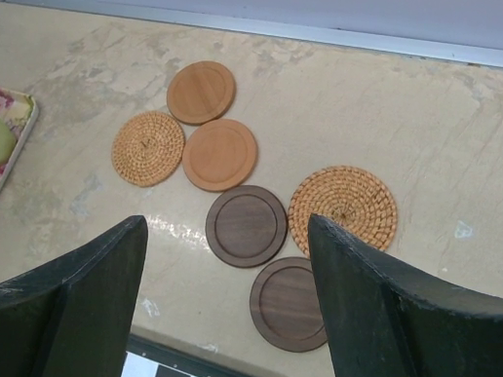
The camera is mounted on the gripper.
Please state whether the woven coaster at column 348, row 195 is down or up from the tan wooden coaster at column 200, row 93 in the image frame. down
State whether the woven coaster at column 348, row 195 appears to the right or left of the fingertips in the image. right
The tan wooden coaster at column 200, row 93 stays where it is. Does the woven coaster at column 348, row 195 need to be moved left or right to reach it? left
